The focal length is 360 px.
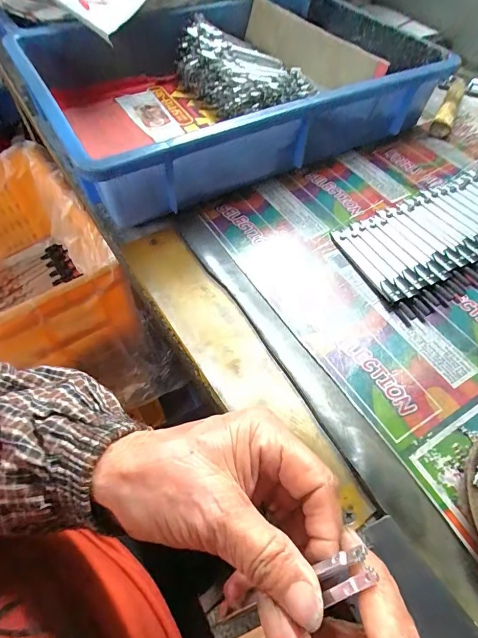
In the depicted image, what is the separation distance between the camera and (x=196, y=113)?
467mm

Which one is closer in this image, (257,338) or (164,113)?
(257,338)

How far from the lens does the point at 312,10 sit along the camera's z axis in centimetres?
49.4

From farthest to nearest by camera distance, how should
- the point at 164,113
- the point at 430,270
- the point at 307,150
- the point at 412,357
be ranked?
the point at 164,113
the point at 307,150
the point at 430,270
the point at 412,357

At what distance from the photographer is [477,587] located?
0.647ft

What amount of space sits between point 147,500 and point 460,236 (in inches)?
13.79

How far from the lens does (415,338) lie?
0.288m

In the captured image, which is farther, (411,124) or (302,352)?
(411,124)

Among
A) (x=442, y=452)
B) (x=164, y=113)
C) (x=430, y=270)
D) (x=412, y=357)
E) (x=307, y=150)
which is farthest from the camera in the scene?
(x=164, y=113)

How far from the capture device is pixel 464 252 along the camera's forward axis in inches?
13.08

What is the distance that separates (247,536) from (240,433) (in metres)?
0.042

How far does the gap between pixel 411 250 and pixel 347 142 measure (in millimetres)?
162

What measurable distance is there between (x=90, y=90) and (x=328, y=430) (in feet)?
1.661

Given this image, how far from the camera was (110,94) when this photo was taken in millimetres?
460

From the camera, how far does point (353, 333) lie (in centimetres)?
28.8

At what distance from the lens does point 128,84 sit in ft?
1.540

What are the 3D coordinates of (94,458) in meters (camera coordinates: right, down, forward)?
(-0.066, 0.065, 0.164)

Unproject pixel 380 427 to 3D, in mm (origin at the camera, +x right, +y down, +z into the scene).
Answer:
(96, 73, 242)

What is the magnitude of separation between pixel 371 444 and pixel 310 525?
98 millimetres

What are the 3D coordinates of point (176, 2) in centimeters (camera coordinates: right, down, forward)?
(-7.5, -38.0, 44.2)

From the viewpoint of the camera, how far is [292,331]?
284 mm

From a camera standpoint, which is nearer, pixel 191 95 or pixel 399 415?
pixel 399 415

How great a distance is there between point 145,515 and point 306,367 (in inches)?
6.10
